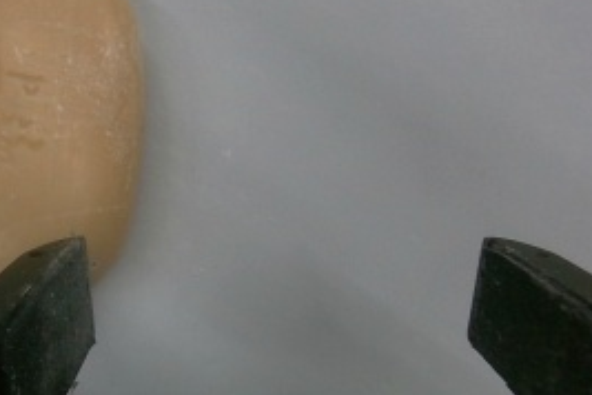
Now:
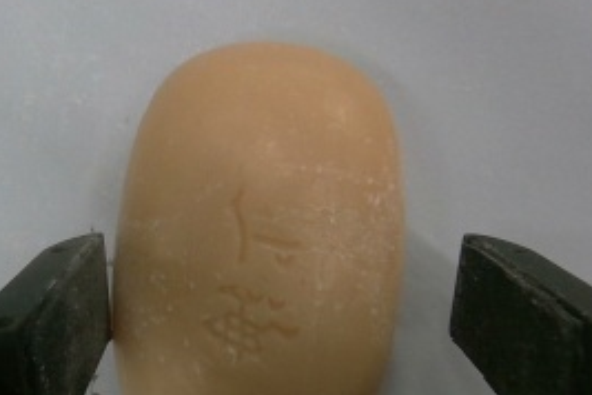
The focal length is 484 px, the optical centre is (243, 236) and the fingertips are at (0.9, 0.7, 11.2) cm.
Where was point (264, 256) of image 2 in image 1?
[15, 87]
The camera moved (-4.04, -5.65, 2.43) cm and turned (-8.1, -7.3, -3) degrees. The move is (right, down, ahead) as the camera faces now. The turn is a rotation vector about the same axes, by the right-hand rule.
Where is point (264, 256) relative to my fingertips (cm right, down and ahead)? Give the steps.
Same point in image 1: (15, 87)
Lens distortion: small
Corrected for the turn = (15, 87) rotated by (8.1, 7.3, 3) degrees = (86, 7)
Disparity in y = 7 - 256 = -249 px
Pixels from centre = 7 - 236 = -229 px
Depth = (focal length * move down - pixels from centre * move ahead) / disparity = (484 * (-5.65) - (-229) * 2.43) / (-249) = (-2734.6 - (-556.47)) / (-249) = -2178.13 / (-249) = 8.7 cm
Right of the camera = (x - centre x) * depth / focal length = (264 - 243) * 8.7 / 484 = 0.4 cm
Down from the camera = (y - centre y) * depth / focal length = (256 - 236) * 8.7 / 484 = 0.4 cm
From the fingertips = (right, down, depth) - fingertips = (0.4, 0.4, 8.7) - (0.9, 0.7, 11.2) = (-0.5, -0.3, -2.5) cm
Would closing now pinch that exact spot? maybe
